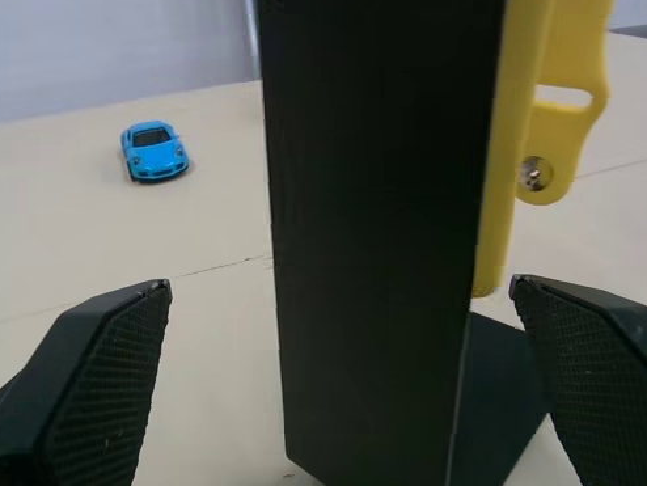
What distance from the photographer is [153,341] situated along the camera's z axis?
9.2cm

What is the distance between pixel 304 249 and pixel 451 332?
0.118 ft

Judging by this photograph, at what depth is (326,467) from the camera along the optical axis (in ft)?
0.48

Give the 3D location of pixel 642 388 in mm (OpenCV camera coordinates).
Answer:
(41, 19, 67)

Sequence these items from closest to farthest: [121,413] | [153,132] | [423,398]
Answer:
1. [121,413]
2. [423,398]
3. [153,132]

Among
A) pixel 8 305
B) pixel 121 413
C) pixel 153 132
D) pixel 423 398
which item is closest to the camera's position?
pixel 121 413

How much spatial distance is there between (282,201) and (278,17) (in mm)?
37

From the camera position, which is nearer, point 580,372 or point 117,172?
point 580,372

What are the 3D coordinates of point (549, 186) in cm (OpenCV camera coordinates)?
(5.5, -1.4, 12.7)

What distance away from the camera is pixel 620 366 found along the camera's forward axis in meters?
0.07

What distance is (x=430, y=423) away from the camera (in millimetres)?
113

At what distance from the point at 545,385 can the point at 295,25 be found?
0.260 feet

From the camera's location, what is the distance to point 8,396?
59mm

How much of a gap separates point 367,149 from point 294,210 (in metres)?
0.02

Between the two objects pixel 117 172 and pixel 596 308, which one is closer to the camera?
pixel 596 308

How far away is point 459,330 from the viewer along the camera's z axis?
10.0cm

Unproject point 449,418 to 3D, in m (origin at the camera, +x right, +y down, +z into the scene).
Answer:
(0.026, 0.037, 0.109)

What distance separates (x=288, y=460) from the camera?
0.17m

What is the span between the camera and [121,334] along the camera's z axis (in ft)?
0.25

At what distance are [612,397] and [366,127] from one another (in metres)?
0.06

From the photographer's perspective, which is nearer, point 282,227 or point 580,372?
point 580,372

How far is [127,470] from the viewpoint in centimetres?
7.6
